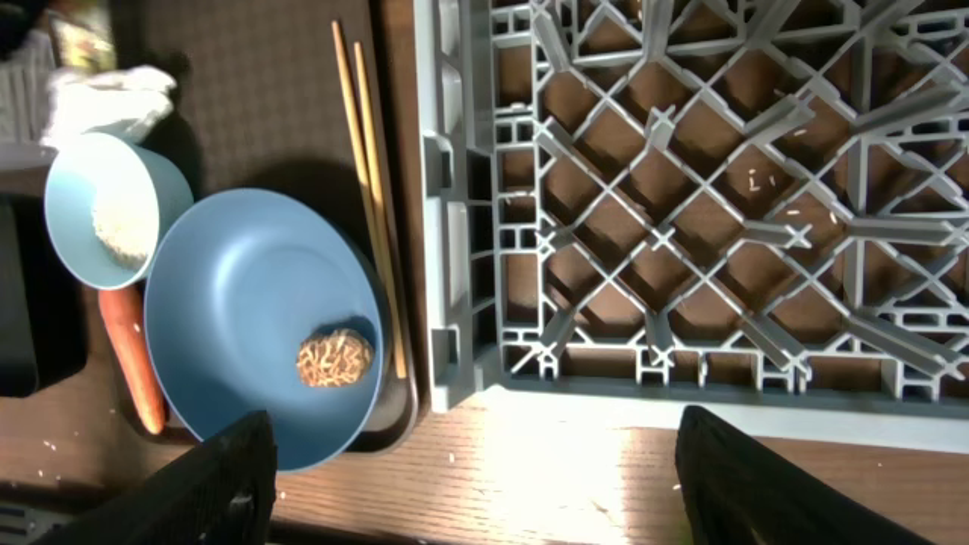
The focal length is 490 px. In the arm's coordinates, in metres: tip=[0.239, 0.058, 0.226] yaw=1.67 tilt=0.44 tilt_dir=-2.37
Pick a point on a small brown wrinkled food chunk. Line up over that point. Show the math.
Small brown wrinkled food chunk: pixel (335, 358)
Where the gripper would land: (583, 297)
Offset right in the picture ≈ -0.171 m
Offset up in the picture ≈ -0.050 m
Picture right, in the arm's axes = (cos(yaw), sin(yaw)) = (cos(1.67), sin(1.67)) = (-0.099, 0.995)
Picture up, in the arm's axes = (-sin(yaw), cos(yaw)) = (-0.995, -0.099)
Move = offset right · picture right + offset up · picture up = -0.171 · (-0.099, 0.995) + (-0.050) · (-0.995, -0.099) = (0.067, -0.165) m
Goal = tip + move = (0.239, 0.058) + (0.067, -0.165) = (0.306, -0.107) m
Length of the move = √(0.067² + (-0.165)²) = 0.178 m
Already lined up (within 0.02 m)? 0.178 ≥ 0.02, so no
